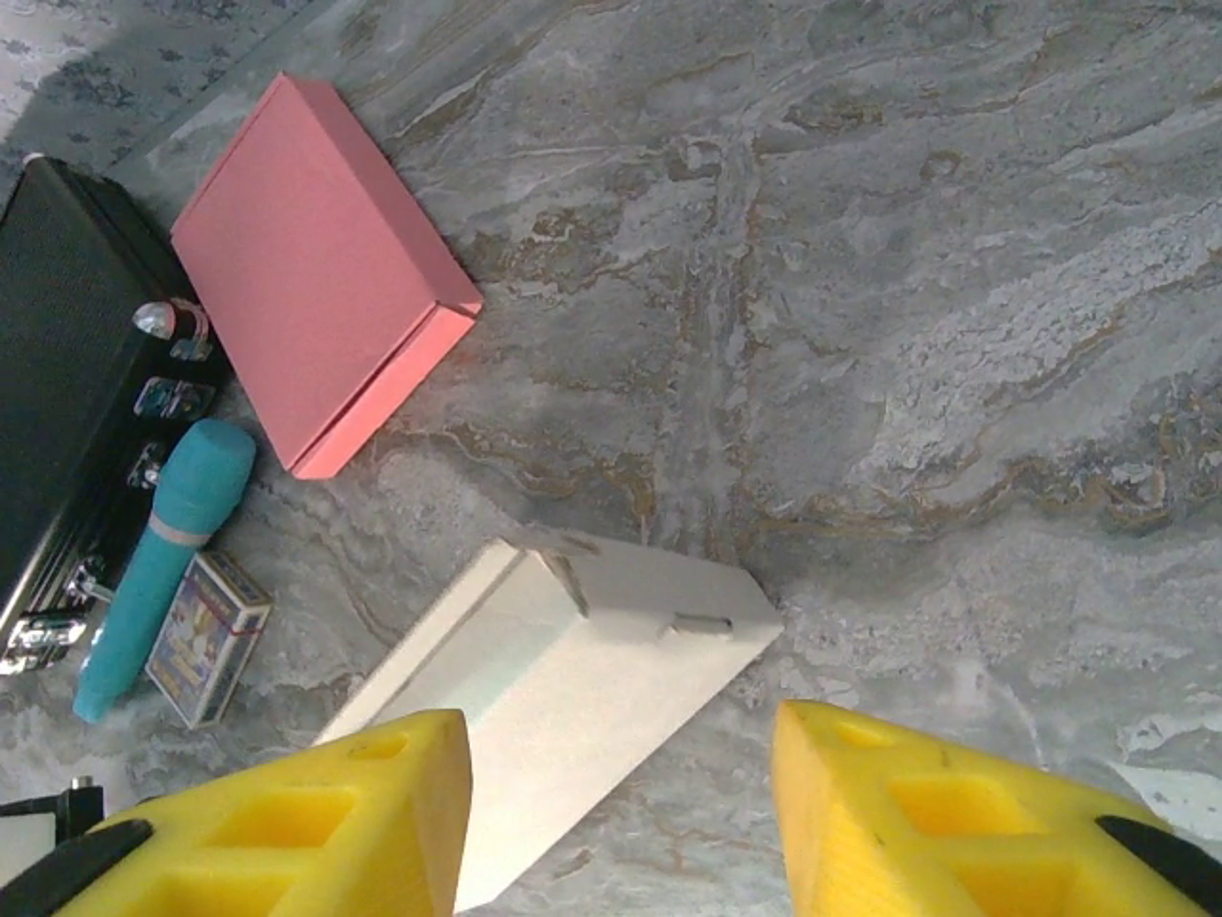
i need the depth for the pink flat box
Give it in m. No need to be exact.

About 0.40 m.

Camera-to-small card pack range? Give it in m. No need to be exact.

Maybe 0.44 m.

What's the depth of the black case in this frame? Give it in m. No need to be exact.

The black case sits about 0.45 m away.

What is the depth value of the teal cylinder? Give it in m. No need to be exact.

The teal cylinder sits about 0.44 m away.

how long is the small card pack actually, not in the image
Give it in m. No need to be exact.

Maybe 0.09 m.

